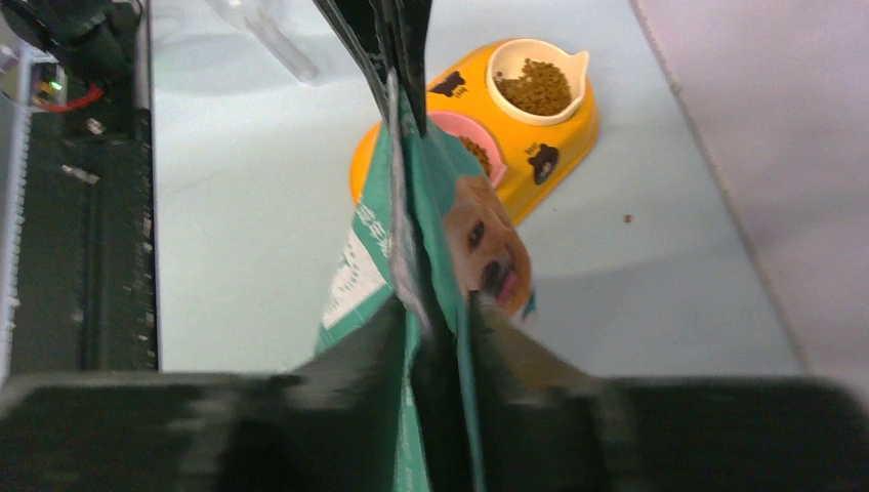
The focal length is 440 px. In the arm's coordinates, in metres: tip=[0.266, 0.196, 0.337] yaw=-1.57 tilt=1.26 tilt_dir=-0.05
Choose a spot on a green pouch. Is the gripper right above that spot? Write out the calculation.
Green pouch: pixel (432, 248)
Going straight down, the gripper lands at: (436, 299)
Gap right in the image ≈ -0.005 m
Gap up in the image ≈ 0.010 m
Image right, in the arm's axes = (cos(yaw), sin(yaw)) = (cos(-1.57), sin(-1.57)) = (0.001, -1.000)
Image up, in the arm's axes = (-sin(yaw), cos(yaw)) = (1.000, 0.001)
Move = gap right × image right + gap up × image up = -0.005 × (0.001, -1.000) + 0.010 × (1.000, 0.001) = (0.010, 0.005) m
New position = tip + move = (0.266, 0.196) + (0.010, 0.005) = (0.276, 0.201) m
Distance to move = √(0.010² + 0.005²) = 0.011 m
Lined up (within 0.02 m)? 0.011 < 0.02, so yes
